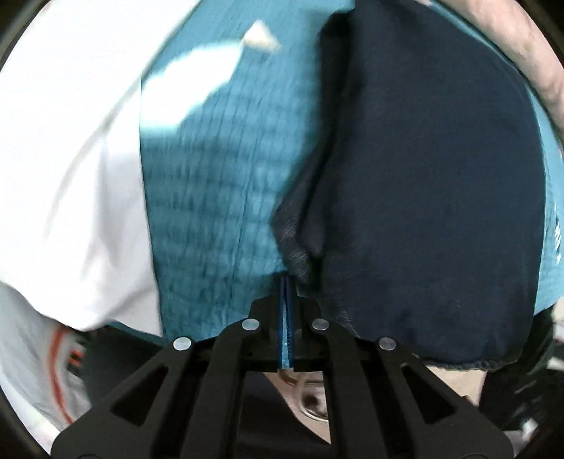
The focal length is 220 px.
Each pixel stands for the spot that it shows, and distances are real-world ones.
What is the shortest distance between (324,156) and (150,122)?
12.1cm

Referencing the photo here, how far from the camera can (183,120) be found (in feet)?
0.39

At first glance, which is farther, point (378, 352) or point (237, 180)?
point (237, 180)

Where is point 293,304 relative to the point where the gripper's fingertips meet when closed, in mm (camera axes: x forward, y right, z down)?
(-36, 5, -1)

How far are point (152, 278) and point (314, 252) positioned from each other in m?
0.10

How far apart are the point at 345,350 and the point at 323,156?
0.10 metres

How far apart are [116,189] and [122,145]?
0.105ft

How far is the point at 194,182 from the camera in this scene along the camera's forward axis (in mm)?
120

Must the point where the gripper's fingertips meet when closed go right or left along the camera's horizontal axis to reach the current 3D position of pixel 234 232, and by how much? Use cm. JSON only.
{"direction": "left", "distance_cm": 2.7}

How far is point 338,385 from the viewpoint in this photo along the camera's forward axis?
0.05 meters

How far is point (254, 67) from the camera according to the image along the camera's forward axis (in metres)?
0.12

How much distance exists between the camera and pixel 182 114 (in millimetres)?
119

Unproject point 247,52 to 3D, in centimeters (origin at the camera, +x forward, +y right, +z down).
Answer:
(12.1, -2.5, -13.2)

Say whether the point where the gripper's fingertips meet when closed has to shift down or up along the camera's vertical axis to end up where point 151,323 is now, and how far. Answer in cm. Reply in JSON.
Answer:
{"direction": "down", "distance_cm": 3.0}

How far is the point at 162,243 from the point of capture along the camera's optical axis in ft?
0.39

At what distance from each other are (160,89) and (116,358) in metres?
0.22

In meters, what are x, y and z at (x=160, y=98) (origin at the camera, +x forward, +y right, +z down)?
(0.118, -0.088, -0.094)

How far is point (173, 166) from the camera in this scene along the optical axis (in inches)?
4.69

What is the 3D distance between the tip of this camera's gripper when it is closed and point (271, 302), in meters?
0.04

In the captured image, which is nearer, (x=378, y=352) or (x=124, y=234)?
(x=378, y=352)

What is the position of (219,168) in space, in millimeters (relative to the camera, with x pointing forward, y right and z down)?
(120, -36, -35)

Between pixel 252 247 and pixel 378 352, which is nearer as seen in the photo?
pixel 378 352

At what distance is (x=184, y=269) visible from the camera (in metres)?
0.12

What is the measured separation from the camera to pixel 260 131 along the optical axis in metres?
0.12

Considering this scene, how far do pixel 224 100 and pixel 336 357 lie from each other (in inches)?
5.88
